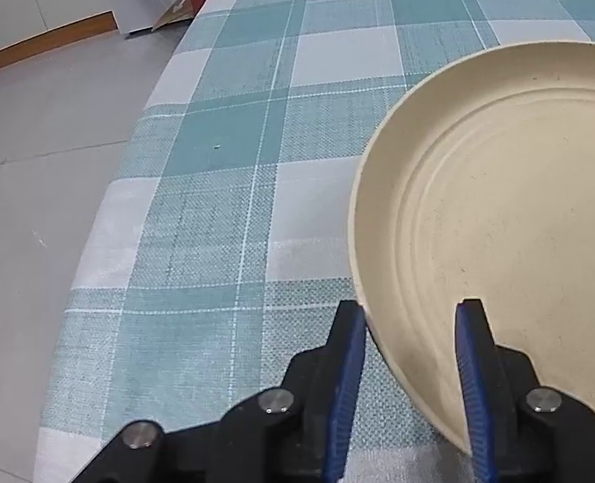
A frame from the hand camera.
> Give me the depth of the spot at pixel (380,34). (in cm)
around 32.1 cm
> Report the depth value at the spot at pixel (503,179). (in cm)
around 17.3 cm
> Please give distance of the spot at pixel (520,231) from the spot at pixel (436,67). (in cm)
around 16.5 cm
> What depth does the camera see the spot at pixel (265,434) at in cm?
around 7.6 cm
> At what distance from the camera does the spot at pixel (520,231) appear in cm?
around 16.3 cm
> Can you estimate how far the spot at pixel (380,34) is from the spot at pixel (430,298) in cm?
around 24.4 cm
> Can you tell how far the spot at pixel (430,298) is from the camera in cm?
around 15.5 cm
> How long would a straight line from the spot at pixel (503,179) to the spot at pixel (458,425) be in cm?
around 10.4 cm
